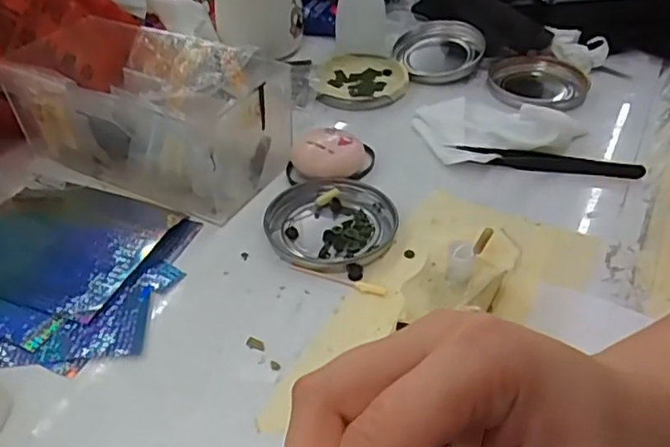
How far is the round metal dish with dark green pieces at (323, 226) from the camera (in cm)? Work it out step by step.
Edges: (263, 226), (398, 226)
Physical size across the line of sight ≈ 8.3 cm
Apparent size = 398 - 263 = 135 px
Focal length ≈ 610 px
Depth = focal length × physical size / apparent size = 610 × 8.3 / 135 = 37.5 cm
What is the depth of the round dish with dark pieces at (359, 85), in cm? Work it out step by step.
Edges: (309, 80), (409, 80)
Physical size across the line of sight ≈ 8.3 cm
Apparent size = 409 - 309 = 100 px
Depth = focal length × physical size / apparent size = 610 × 8.3 / 100 = 50.6 cm
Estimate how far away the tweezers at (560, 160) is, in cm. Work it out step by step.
Edges: (463, 151), (645, 168)
Physical size across the line of sight ≈ 12.4 cm
Apparent size = √((645 - 463)² + (168 - 151)²) = 183 px
Depth = focal length × physical size / apparent size = 610 × 12.4 / 183 = 41.3 cm
